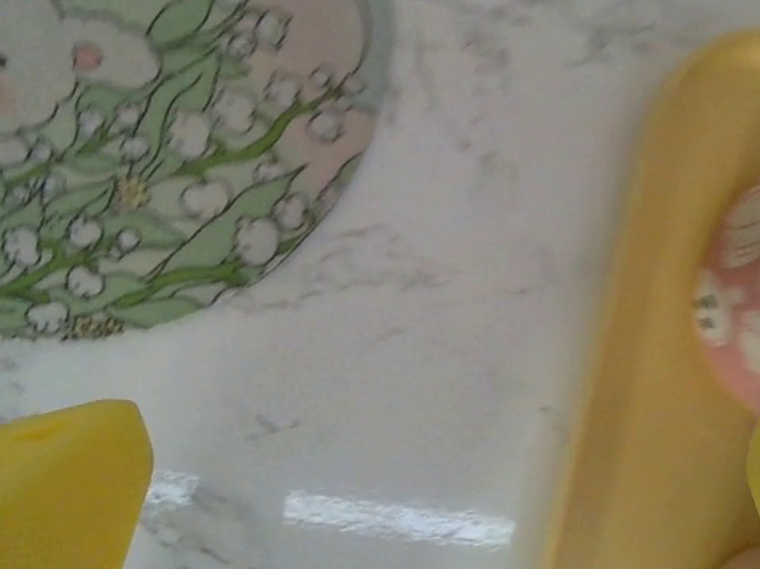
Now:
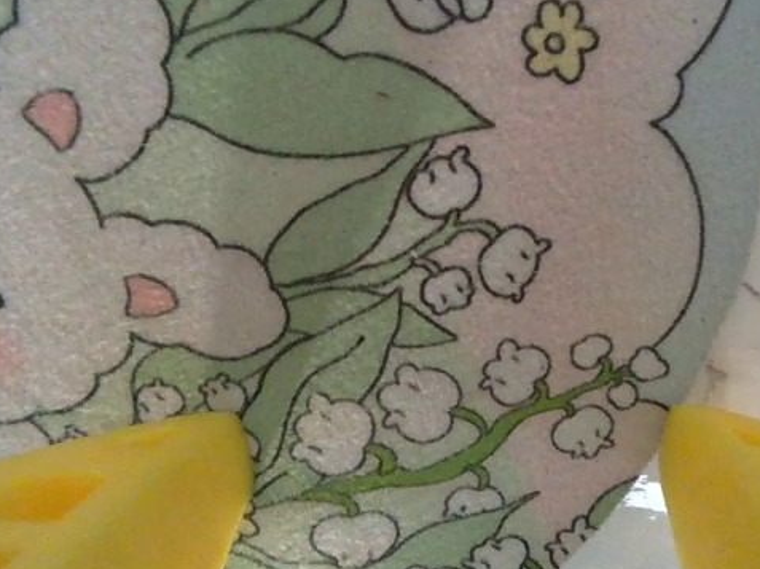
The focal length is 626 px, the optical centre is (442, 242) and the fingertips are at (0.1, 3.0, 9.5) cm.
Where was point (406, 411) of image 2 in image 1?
[227, 116]
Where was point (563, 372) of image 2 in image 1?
[308, 89]
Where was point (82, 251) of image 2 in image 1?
[51, 32]
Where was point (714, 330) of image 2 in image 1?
[386, 66]
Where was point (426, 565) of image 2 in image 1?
[249, 215]
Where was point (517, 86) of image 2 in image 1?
out of view
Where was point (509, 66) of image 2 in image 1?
out of view
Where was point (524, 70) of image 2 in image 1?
out of view
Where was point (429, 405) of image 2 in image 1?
[239, 112]
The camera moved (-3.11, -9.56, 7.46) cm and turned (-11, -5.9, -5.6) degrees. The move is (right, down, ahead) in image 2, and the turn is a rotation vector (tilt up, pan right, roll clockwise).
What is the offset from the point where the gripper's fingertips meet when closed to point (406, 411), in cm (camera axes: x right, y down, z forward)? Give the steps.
Match in image 1: (227, 116)
Lens distortion: small
Corrected for the turn = (227, 116) rotated by (11, 5.9, 5.6) degrees = (306, -28)
Parallax in y = -28 − 411 = -439 px
Pixels from centre = -28 − 242 = -270 px
Depth = (focal length × move down − pixels from centre × move ahead) / parallax = (626 × (-9.56) − (-270) × 7.46) / (-439) = (-5984.56 − (-2014.2)) / (-439) = -3970.36 / (-439) = 9.0 cm
Right of the camera = (x − centre x) × depth / focal length = (406 − 442) × 9.0 / 626 = -0.5 cm
Down from the camera = (y − centre y) × depth / focal length = (411 − 242) × 9.0 / 626 = 2.4 cm
From the fingertips = (right, down, depth) − fingertips = (-0.5, 2.4, 9.0) − (0.1, 3.0, 9.5) = (-0.6, -0.6, -0.5) cm
Would the fingertips close on that exact spot? yes
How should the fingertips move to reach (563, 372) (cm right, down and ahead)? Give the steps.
Match in image 1: (308, 89)
Lens distortion: small
Corrected for the turn = (308, 89) rotated by (11, 5.9, 5.6) degrees = (390, -53)
Parallax in y = -53 − 372 = -425 px
Pixels from centre = -53 − 242 = -295 px
Depth = (focal length × move down − pixels from centre × move ahead) / parallax = (626 × (-9.56) − (-295) × 7.46) / (-425) = (-5984.56 − (-2200.7)) / (-425) = -3783.86 / (-425) = 8.9 cm
Right of the camera = (x − centre x) × depth / focal length = (563 − 442) × 8.9 / 626 = 1.7 cm
Down from the camera = (y − centre y) × depth / focal length = (372 − 242) × 8.9 / 626 = 1.8 cm
From the fingertips = (right, down, depth) − fingertips = (1.7, 1.8, 8.9) − (0.1, 3.0, 9.5) = (1.6, -1.2, -0.6) cm
Would the fingertips close on that exact spot? maybe
